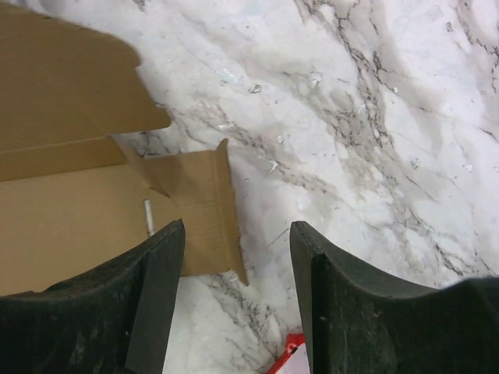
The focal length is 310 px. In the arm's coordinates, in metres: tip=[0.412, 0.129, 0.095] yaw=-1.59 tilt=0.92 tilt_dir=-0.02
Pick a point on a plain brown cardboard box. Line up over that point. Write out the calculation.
Plain brown cardboard box: at (75, 187)
Going straight down, the gripper lands at: (239, 217)
Error right in the picture ≈ -0.121 m
Error up in the picture ≈ 0.023 m
Picture right, in the arm's axes = (cos(yaw), sin(yaw)) = (cos(-1.59), sin(-1.59)) = (-0.019, -1.000)
Picture up, in the arm's axes = (-sin(yaw), cos(yaw)) = (1.000, -0.019)
Move = error right × picture right + error up × picture up = -0.121 × (-0.019, -1.000) + 0.023 × (1.000, -0.019) = (0.025, 0.121) m
Target = tip + move = (0.412, 0.129) + (0.025, 0.121) = (0.437, 0.250) m
Length of the move = √(0.025² + 0.121²) = 0.124 m
Lined up to begin with (within 0.02 m)? 0.124 ≥ 0.02, so no
